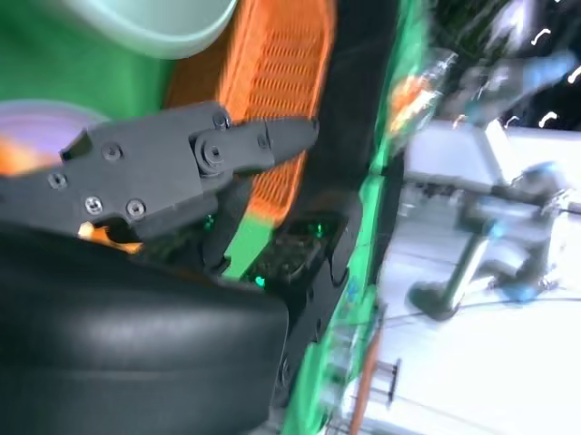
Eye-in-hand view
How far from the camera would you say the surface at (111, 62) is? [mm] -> About 265 millimetres.
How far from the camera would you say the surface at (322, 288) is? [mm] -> About 138 millimetres.
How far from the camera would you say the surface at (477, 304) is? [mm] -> About 1672 millimetres.
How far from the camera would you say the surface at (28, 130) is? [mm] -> About 217 millimetres.
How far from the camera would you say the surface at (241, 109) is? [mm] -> About 437 millimetres.
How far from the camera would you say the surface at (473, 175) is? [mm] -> About 1791 millimetres.
